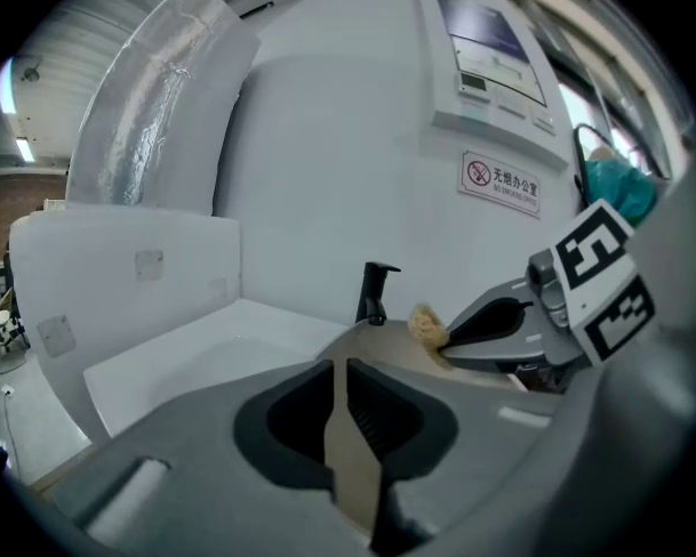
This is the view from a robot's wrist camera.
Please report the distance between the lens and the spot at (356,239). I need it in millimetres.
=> about 398 mm
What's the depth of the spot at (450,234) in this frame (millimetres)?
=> about 363 mm
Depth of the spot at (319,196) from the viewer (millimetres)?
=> about 394 mm
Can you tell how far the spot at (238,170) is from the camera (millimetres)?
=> about 411 mm
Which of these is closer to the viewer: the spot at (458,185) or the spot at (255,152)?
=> the spot at (458,185)
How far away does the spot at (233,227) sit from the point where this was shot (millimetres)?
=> about 409 mm
